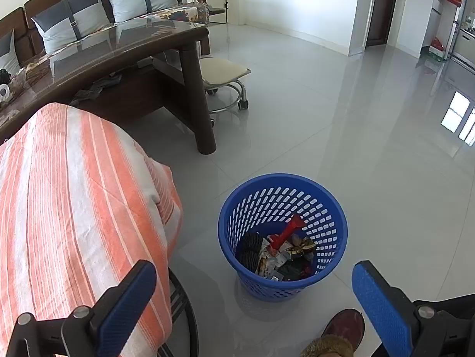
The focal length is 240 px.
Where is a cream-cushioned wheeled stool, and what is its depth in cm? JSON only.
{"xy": [223, 72], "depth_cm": 92.5}
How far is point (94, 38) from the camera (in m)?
0.69
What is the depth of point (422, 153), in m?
0.99
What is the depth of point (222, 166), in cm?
87.2
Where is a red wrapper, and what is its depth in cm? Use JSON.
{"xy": [288, 231], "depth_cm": 58.5}
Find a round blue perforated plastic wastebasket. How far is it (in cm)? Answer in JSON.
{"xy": [325, 210], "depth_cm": 50.9}
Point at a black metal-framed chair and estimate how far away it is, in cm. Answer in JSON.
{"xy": [193, 341], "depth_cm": 49.5}
